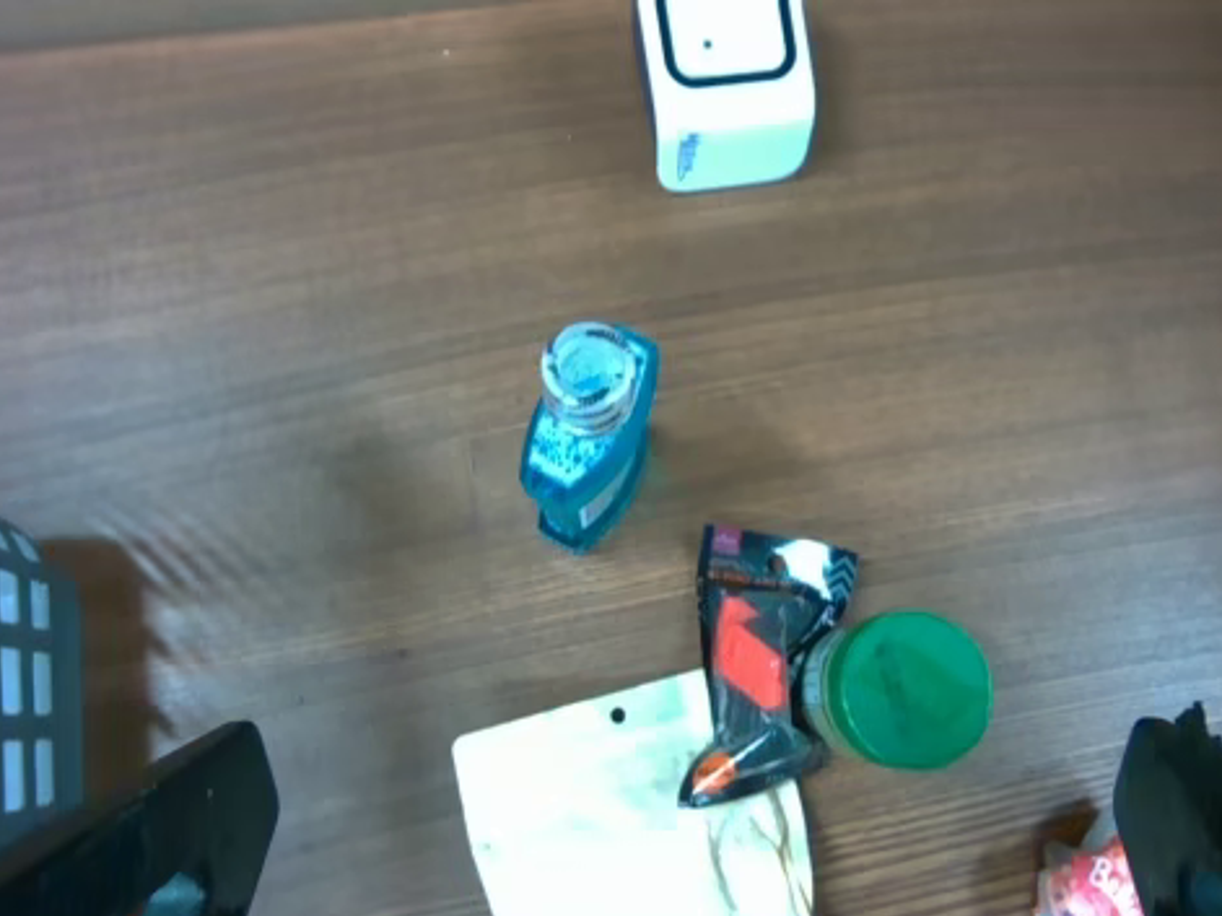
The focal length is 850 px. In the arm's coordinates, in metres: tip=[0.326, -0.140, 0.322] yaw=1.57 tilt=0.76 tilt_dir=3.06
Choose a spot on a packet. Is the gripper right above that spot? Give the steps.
Packet: at (777, 582)
Spot straight below the gripper: (641, 736)
Error right in the image ≈ 0.065 m
Error up in the image ≈ 0.074 m
Image right, in the arm's axes = (cos(yaw), sin(yaw)) = (cos(1.57), sin(1.57)) = (0.001, 1.000)
Image up, in the arm's axes = (-sin(yaw), cos(yaw)) = (-1.000, 0.001)
Move = error right × image right + error up × image up = 0.065 × (0.001, 1.000) + 0.074 × (-1.000, 0.001) = (-0.074, 0.065) m
New position = tip + move = (0.326, -0.140) + (-0.074, 0.065) = (0.252, -0.075) m
Length of the move = √((-0.074)² + 0.065²) = 0.098 m
Lined up (within 0.02 m)? 0.098 ≥ 0.02, so no
